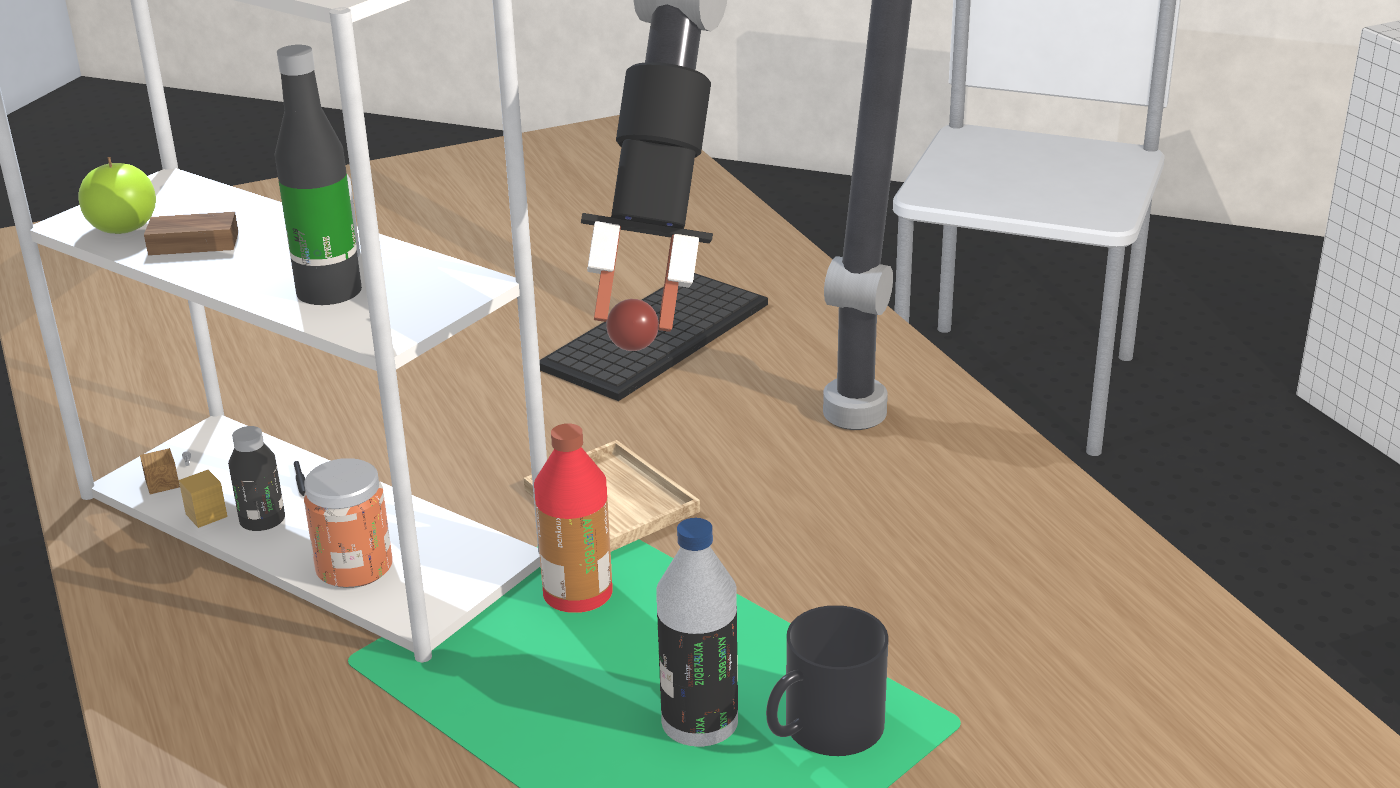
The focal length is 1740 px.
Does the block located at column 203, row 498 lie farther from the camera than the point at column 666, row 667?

yes

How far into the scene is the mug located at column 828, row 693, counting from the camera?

1.49 meters

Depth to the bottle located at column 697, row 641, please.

1.48 meters

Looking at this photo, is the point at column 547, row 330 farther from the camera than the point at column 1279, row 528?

no

